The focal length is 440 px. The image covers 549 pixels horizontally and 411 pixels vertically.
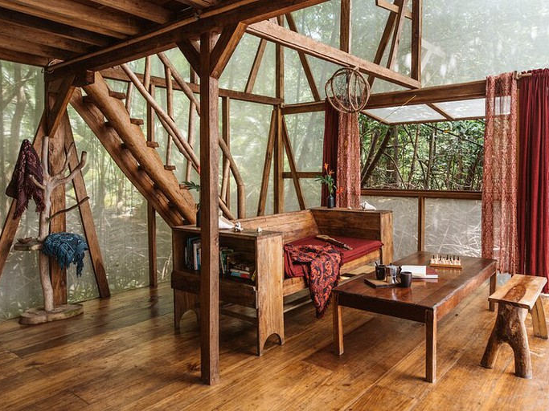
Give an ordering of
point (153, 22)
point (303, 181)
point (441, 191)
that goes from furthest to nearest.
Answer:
point (303, 181) > point (441, 191) > point (153, 22)

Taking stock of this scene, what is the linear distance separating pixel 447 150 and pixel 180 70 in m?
3.79

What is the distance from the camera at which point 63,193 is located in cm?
452

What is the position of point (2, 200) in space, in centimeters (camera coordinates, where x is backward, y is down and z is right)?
(-429, -5, -262)

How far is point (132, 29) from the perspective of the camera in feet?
10.4

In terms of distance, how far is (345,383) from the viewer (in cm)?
285

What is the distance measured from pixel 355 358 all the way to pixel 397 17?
173 inches

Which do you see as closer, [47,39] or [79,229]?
[47,39]

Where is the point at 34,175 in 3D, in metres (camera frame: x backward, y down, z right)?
(-4.08, -0.28, -2.20)

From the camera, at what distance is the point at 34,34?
342 centimetres

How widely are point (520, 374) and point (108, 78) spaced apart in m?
4.75

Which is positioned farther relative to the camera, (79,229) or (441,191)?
(441,191)

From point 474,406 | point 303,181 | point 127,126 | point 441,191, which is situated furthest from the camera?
point 303,181

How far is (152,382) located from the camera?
2.90m

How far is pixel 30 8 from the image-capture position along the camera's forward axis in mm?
2790

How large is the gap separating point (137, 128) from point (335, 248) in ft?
7.62

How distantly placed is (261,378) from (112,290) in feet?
9.31

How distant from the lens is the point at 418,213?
608 cm

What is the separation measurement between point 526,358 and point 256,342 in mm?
1887

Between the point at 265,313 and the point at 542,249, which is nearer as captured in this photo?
the point at 265,313

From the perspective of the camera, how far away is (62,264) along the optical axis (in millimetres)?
4155

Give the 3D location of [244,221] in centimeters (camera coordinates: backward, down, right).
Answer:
(-428, 15, -29)

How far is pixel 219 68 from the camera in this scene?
2.85 meters
